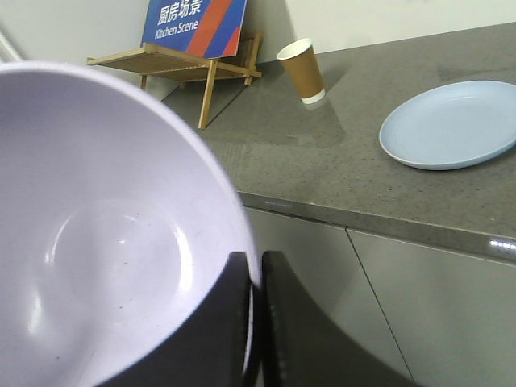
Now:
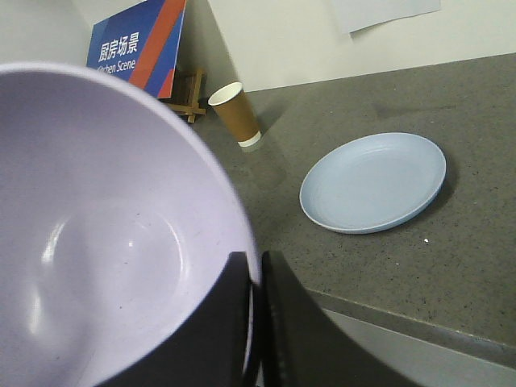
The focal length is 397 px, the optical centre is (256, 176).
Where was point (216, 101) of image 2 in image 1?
[286, 56]
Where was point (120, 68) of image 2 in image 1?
[181, 30]
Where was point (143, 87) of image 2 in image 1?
[206, 48]
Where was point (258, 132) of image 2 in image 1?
[323, 89]
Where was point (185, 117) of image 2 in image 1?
[242, 79]
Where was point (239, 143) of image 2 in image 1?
[303, 100]
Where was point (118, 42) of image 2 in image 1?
[179, 4]
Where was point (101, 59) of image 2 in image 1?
[160, 22]
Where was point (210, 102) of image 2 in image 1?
[279, 57]
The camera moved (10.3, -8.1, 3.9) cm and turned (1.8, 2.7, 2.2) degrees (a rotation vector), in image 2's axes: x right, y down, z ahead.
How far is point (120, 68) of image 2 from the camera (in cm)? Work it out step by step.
Same point in image 1: (181, 30)
Lens distortion: small
Without the rotation = (181, 30) rotated by (-1.8, -2.7, -2.2) degrees = (157, 46)
Disparity in x = 157 - 120 = 37 px
Pixels from centre = 157 - 256 = -99 px
Depth = (focal length * move right - pixels from centre * move ahead) / disparity = (397 * 10.3 - (-99) * 3.9) / 37 = (4089.1 - (-386.1)) / 37 = 4475.2 / 37 = 121.0 cm
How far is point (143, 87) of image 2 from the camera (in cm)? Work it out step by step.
Same point in image 1: (206, 48)
Lens distortion: small
Without the rotation = (206, 48) rotated by (-1.8, -2.7, -2.2) degrees = (183, 63)
Disparity in x = 183 - 143 = 40 px
Pixels from centre = 183 - 256 = -73 px
Depth = (focal length * move right - pixels from centre * move ahead) / disparity = (397 * 10.3 - (-73) * 3.9) / 40 = (4089.1 - (-284.7)) / 40 = 4373.8 / 40 = 109.3 cm
